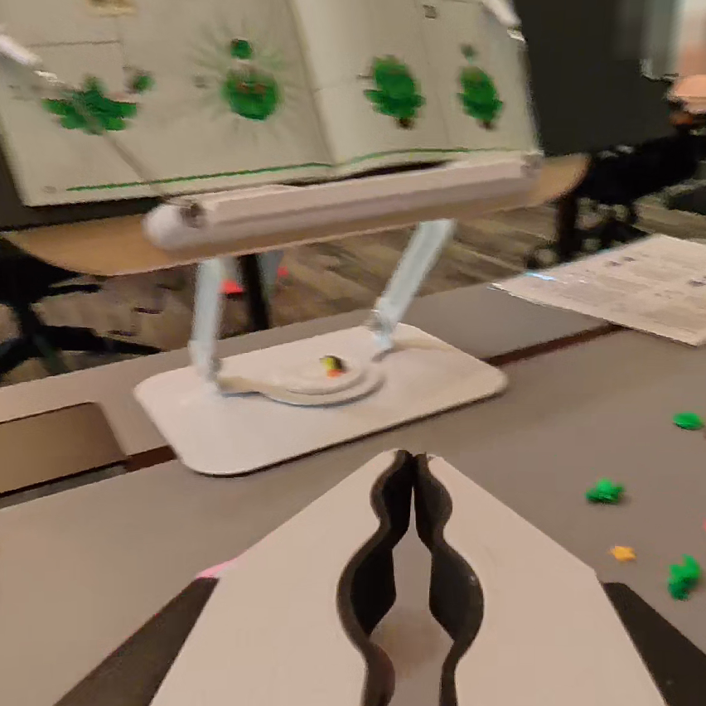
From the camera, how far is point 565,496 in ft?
1.093

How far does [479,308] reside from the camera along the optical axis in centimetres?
62.5

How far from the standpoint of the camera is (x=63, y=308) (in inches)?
124.23

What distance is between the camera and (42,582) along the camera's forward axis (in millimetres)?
306

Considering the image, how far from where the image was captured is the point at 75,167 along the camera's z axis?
1.031 feet

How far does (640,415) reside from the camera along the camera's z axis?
41.1 centimetres

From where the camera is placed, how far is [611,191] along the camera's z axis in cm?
276.4

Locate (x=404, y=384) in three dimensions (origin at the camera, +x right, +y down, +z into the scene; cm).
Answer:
(3.9, 2.8, 47.2)

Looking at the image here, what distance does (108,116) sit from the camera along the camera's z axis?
32.3 centimetres

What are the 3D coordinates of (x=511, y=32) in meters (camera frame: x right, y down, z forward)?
(0.091, -0.164, 0.409)

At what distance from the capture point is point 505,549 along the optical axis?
0.311 ft
